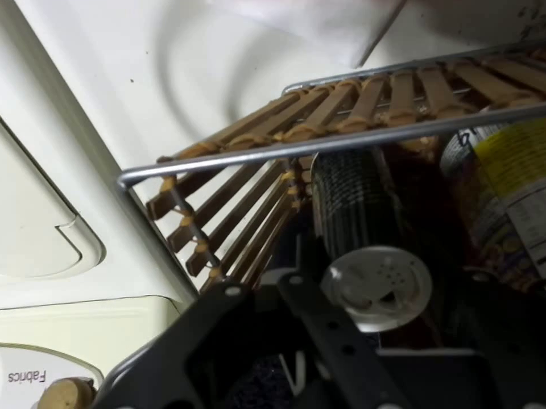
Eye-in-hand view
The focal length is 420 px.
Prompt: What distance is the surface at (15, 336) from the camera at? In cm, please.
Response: 39.8cm

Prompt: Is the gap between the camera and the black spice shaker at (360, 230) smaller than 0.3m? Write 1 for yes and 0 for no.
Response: 1

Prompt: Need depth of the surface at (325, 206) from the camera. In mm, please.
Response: 174mm

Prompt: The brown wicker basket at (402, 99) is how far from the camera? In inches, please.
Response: 5.9in

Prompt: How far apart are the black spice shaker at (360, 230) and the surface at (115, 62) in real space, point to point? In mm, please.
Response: 145mm

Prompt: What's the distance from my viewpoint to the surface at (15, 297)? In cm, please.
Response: 38.5cm

